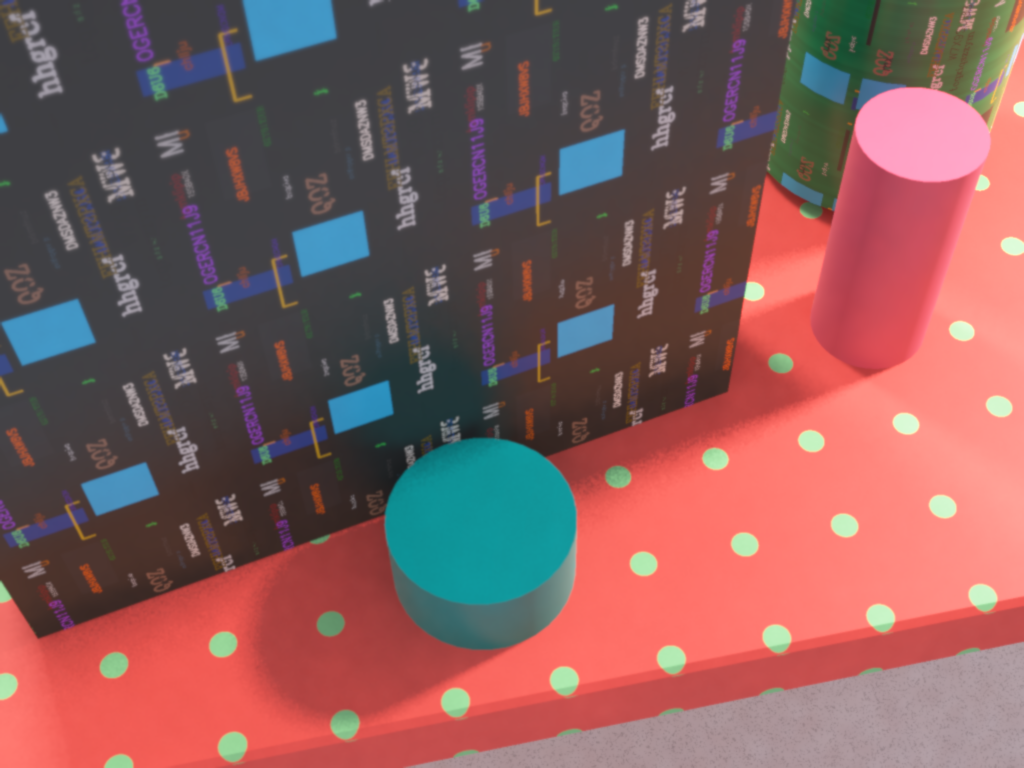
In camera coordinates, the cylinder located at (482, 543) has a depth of 38 centimetres.
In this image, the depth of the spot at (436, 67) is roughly 29 centimetres.
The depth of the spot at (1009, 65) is 45 centimetres.
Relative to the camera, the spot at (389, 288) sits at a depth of 34 centimetres.
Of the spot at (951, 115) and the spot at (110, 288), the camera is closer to the spot at (110, 288).
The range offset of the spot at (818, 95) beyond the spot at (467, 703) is 6 centimetres.
